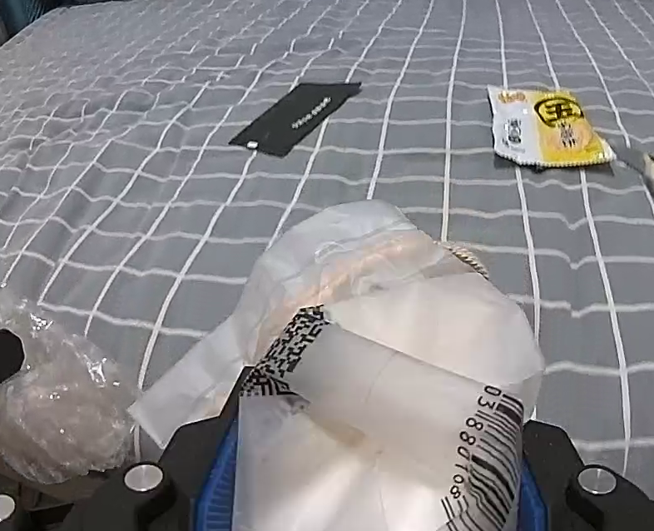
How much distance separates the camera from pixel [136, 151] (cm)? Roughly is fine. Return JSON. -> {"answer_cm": 42}
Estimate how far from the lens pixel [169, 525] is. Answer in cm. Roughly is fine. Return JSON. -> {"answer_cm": 7}
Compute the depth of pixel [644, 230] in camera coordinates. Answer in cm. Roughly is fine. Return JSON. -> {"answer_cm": 28}
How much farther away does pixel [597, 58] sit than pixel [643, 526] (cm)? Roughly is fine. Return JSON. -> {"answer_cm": 41}
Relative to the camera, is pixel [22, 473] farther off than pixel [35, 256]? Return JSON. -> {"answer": false}
